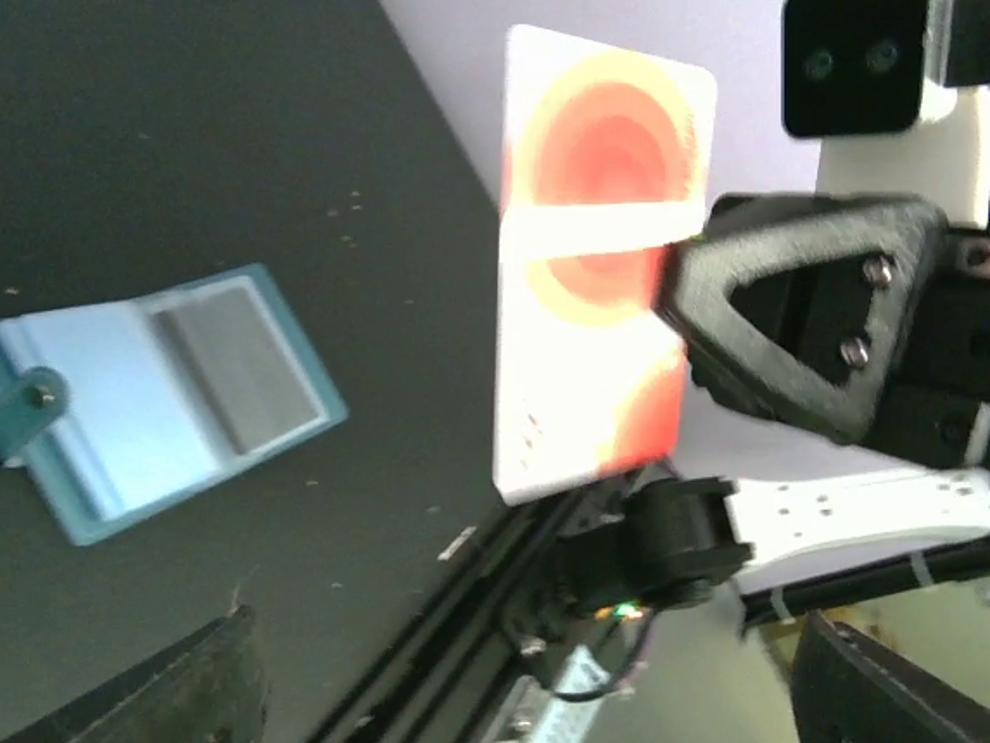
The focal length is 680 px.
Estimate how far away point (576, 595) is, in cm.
53.0
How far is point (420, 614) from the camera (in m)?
0.43
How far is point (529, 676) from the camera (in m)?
0.48
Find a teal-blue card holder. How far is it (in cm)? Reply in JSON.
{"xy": [163, 389], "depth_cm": 33.0}
